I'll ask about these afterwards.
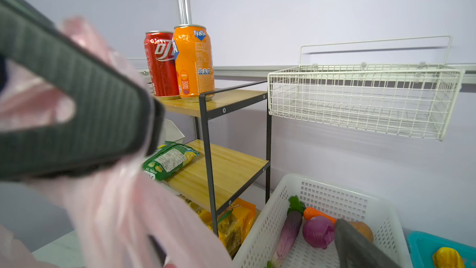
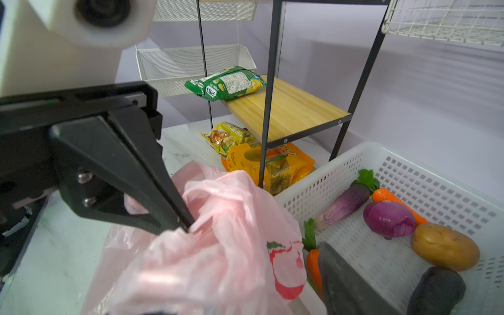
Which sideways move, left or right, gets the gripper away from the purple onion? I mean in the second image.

left

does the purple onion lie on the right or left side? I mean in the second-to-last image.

right

